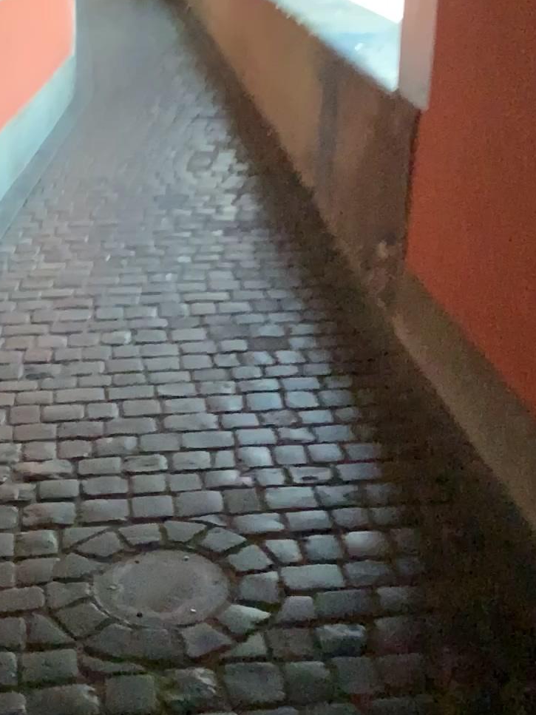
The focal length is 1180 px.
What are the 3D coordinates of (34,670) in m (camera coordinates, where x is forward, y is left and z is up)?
(2.00, 0.40, -0.53)

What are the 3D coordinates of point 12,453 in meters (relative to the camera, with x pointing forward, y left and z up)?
(2.68, 0.59, -0.22)

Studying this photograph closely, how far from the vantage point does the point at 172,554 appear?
2328mm

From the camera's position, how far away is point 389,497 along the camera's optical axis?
8.31 feet

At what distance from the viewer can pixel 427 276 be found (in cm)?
312

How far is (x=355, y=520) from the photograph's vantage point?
96.4 inches

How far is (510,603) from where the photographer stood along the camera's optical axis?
221 cm

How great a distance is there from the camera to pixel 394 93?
3.72 meters

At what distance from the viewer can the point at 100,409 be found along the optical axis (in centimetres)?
290

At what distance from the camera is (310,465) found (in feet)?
8.72

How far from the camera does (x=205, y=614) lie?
216cm

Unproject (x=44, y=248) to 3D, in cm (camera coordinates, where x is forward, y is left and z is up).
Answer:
(397, 76, 37)
